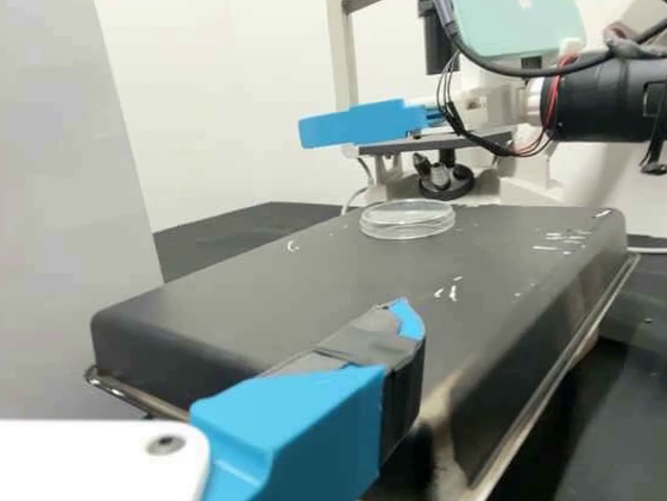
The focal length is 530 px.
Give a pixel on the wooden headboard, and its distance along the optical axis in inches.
not in the image
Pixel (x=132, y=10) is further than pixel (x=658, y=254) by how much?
approx. 13.9 inches
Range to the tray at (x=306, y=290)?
approx. 13.7 inches
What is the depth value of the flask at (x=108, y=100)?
not in the image
